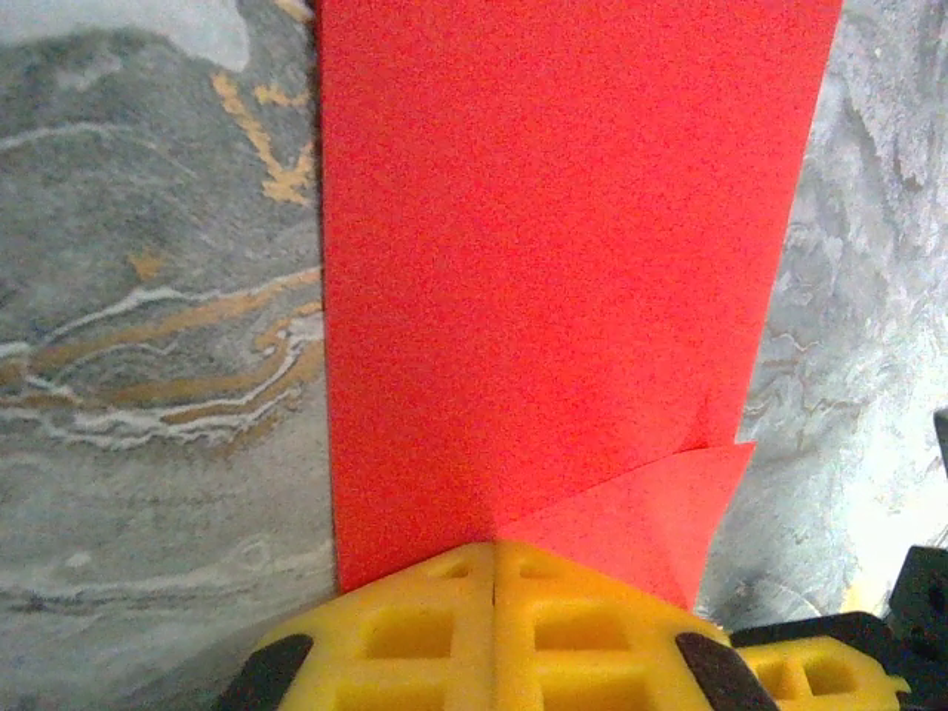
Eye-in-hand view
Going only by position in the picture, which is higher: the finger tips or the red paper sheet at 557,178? The red paper sheet at 557,178.
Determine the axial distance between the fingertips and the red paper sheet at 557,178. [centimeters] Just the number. 1.4
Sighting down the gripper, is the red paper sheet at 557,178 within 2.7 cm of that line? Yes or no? No.
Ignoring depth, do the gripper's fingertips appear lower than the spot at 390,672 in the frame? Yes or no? No.
